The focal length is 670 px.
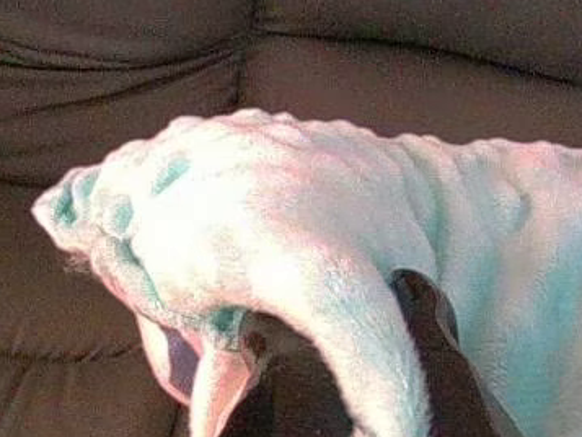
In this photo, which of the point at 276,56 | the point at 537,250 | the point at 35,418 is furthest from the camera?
the point at 276,56

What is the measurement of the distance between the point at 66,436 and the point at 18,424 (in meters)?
0.039

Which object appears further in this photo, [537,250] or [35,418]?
[35,418]

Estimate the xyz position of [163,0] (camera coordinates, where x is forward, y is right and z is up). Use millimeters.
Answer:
(812, -151, 258)

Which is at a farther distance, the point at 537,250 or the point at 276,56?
the point at 276,56

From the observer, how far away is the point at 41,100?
801mm

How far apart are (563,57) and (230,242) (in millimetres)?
889

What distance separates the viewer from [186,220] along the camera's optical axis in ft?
0.343

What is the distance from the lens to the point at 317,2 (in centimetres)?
85.7

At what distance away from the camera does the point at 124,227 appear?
12.7 centimetres

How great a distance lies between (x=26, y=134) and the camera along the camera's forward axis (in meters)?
0.801

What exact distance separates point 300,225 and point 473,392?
3.2 centimetres

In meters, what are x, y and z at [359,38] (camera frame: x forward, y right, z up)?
(0.882, 0.090, 0.233)

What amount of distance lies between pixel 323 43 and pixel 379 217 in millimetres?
802

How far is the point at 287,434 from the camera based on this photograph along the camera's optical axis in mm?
61

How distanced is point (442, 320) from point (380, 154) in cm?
5.8

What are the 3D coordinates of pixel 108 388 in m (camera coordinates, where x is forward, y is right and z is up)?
(0.581, -0.162, -0.152)

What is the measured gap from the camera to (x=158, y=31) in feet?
2.695

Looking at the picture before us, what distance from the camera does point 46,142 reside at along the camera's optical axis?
2.646 feet

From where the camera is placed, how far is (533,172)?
154 millimetres

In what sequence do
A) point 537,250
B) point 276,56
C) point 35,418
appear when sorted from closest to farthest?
point 537,250, point 35,418, point 276,56
